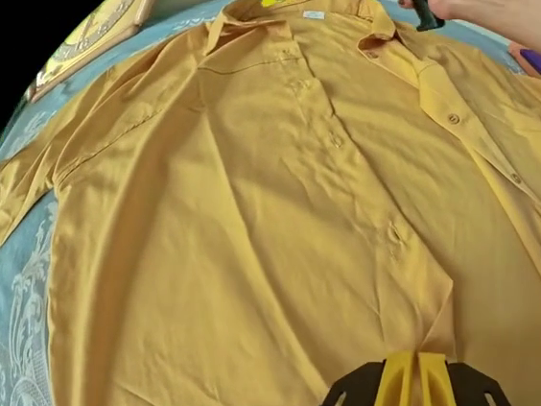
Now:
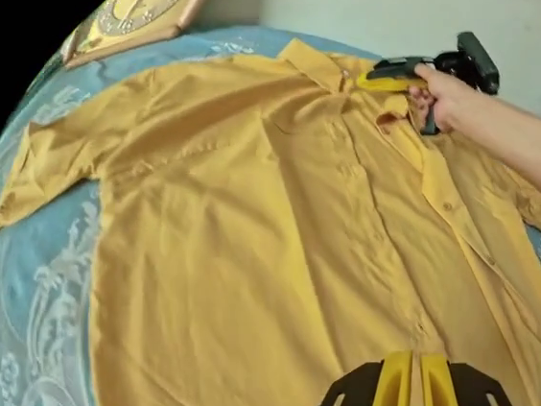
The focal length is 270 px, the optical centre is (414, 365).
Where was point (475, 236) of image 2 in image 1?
[493, 151]
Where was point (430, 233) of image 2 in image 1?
[431, 147]
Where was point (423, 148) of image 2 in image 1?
[417, 62]
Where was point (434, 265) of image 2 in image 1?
[437, 182]
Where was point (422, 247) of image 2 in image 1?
[421, 162]
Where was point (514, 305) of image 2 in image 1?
out of view
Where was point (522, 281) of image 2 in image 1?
out of view
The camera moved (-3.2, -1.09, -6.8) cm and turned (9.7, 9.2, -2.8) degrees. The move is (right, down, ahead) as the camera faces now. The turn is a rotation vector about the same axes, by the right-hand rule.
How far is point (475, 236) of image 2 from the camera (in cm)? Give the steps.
Same point in image 1: (493, 151)
Lens distortion: too large to triangulate
Depth ≈ 36.7 cm
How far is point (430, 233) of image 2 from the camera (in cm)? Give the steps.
Same point in image 1: (431, 147)
Lens distortion: too large to triangulate
Depth ≈ 32.7 cm
